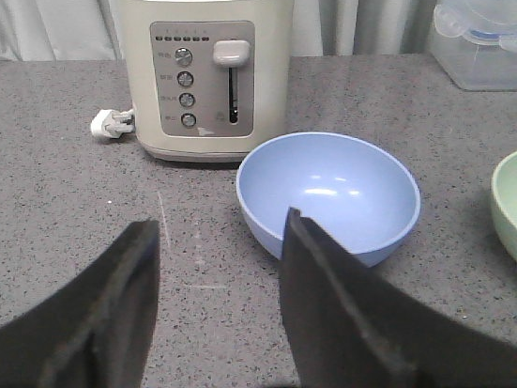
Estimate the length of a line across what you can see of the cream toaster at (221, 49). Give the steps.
True size ≈ 13.8 cm
Edges: (123, 49), (289, 49)
Size in pixels = 289 - 123 = 166 px
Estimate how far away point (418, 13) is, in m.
0.64
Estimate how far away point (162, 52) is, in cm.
36.9
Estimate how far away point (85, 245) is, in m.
0.37
